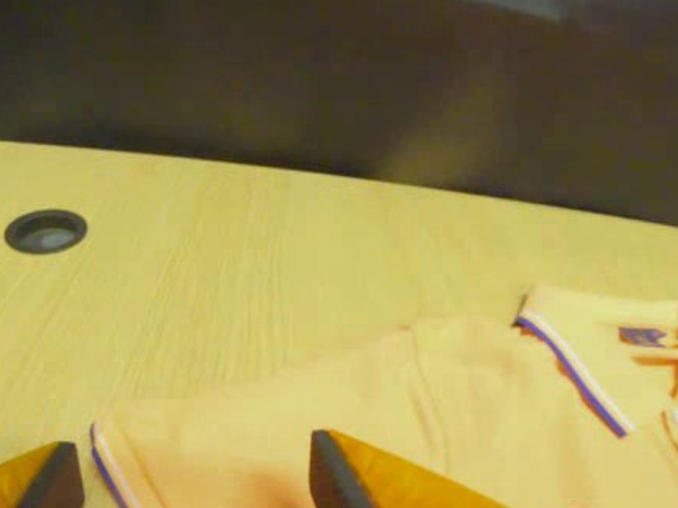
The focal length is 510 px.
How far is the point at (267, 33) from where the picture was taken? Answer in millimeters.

approximately 355 mm

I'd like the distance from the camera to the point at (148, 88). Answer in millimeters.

approximately 376 mm

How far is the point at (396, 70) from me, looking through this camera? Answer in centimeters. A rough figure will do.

approximately 38 cm

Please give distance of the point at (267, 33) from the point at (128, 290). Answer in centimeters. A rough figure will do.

approximately 25 cm

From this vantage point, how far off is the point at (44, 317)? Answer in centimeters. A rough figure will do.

approximately 22 cm

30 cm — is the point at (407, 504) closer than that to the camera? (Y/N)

Y

